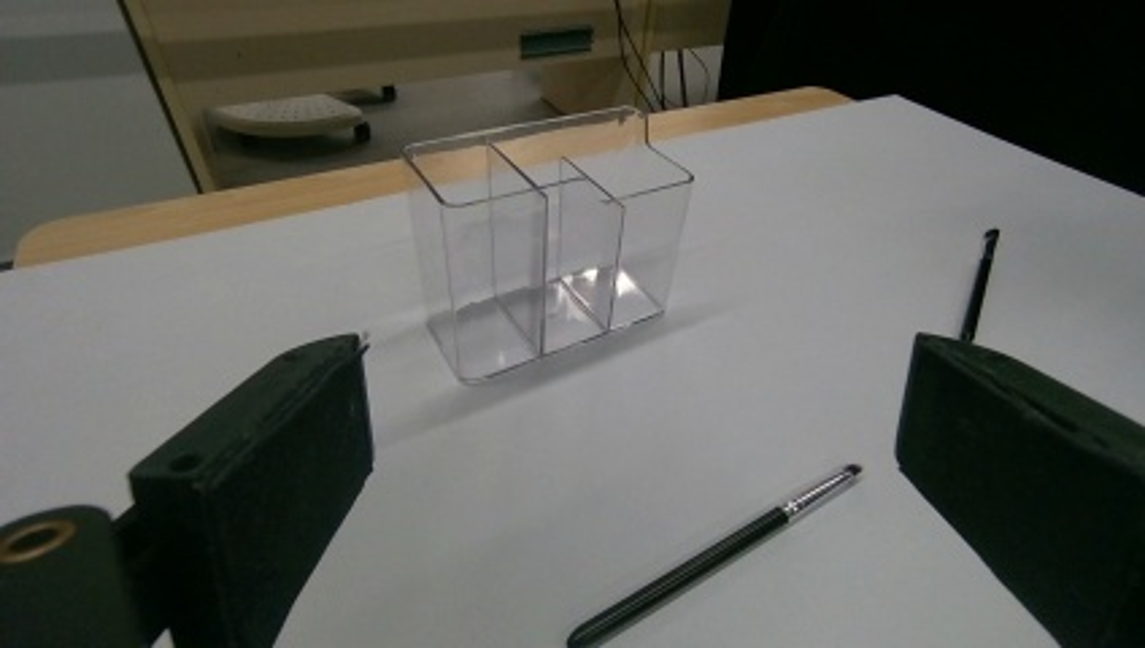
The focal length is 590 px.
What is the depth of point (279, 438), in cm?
6.9
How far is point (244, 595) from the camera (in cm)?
6.3
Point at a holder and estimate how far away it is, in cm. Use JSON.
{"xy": [549, 198], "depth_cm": 24.4}
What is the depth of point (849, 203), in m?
0.45
